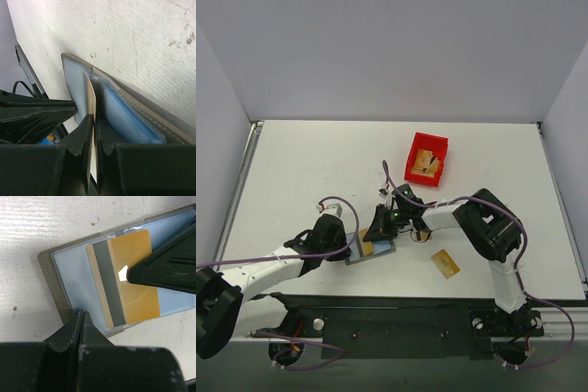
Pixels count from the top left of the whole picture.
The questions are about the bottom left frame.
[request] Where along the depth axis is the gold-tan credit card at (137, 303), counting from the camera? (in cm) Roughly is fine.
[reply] 15 centimeters
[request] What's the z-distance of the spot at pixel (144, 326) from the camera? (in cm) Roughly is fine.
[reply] 19 centimeters
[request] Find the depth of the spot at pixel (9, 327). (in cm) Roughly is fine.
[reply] 13 centimeters
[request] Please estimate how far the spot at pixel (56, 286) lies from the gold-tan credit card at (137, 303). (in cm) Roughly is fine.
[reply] 8 centimeters
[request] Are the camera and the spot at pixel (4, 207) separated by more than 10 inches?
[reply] no
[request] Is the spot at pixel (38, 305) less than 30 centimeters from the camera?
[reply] yes
